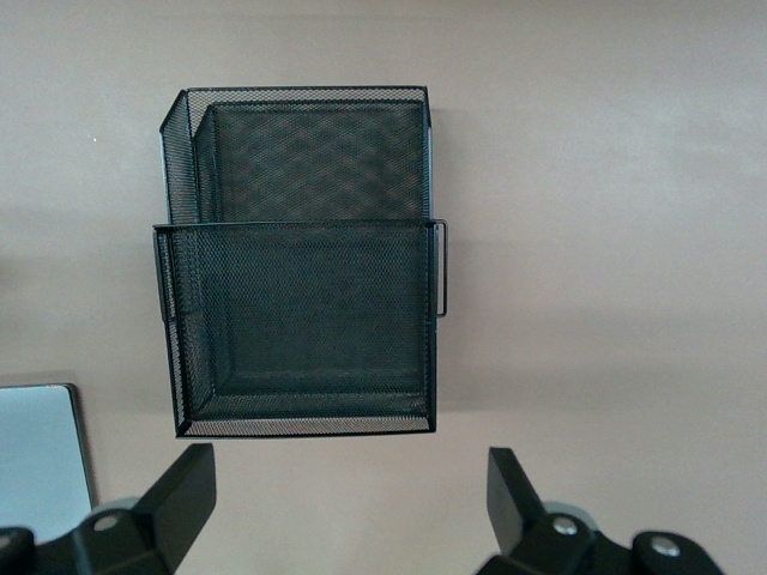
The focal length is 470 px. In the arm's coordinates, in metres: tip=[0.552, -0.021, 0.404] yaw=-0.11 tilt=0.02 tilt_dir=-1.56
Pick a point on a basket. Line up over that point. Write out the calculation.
Basket: at (301, 259)
Spot straight below the gripper: (373, 294)
Gap right in the picture ≈ -0.084 m
Gap up in the picture ≈ 0.043 m
Picture right, in the arm's axes = (cos(yaw), sin(yaw)) = (cos(-0.11), sin(-0.11)) = (0.994, -0.110)
Picture up, in the arm's axes = (-sin(yaw), cos(yaw)) = (0.110, 0.994)
Move = gap right × picture right + gap up × picture up = -0.084 × (0.994, -0.110) + 0.043 × (0.110, 0.994) = (-0.079, 0.052) m
Target = tip + move = (0.552, -0.021) + (-0.079, 0.052) = (0.473, 0.031) m
Length of the move = √((-0.079)² + 0.052²) = 0.095 m
Lined up before moving (within 0.02 m)? 0.095 ≥ 0.02, so no
